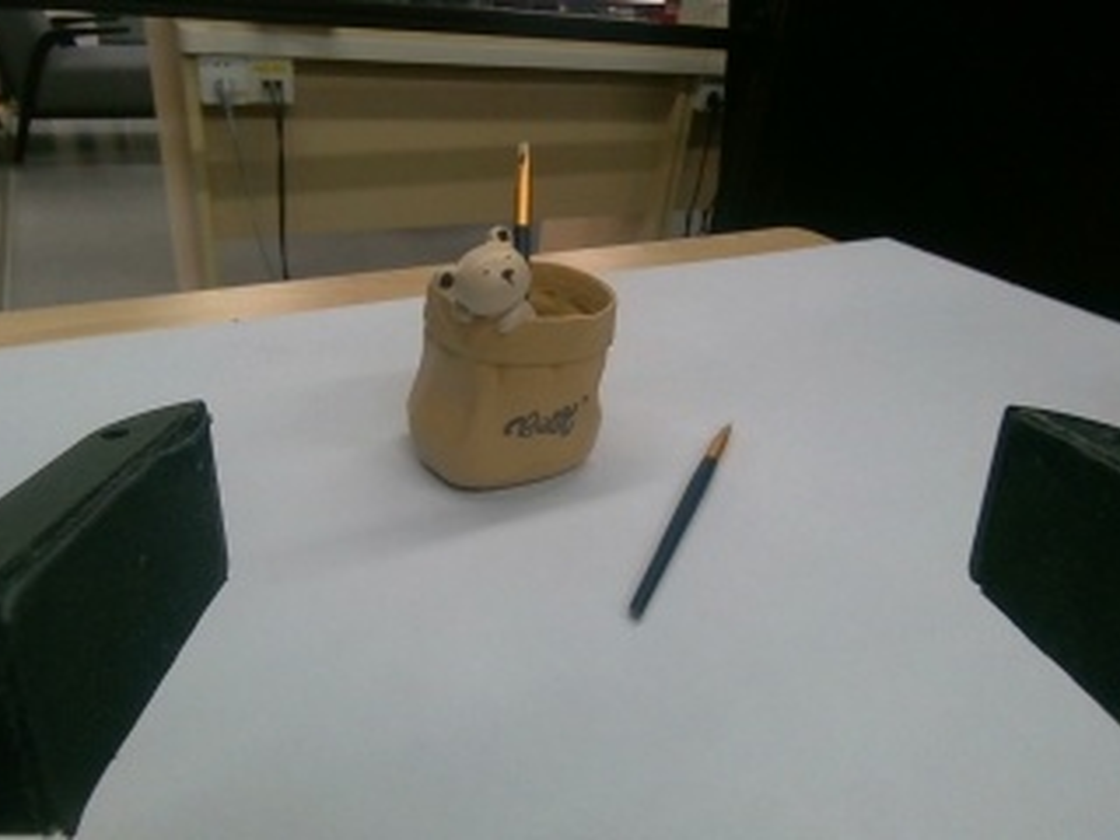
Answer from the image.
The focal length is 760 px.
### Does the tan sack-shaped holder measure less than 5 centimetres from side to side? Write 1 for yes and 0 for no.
0

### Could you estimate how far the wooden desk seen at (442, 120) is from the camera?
~164.8 centimetres

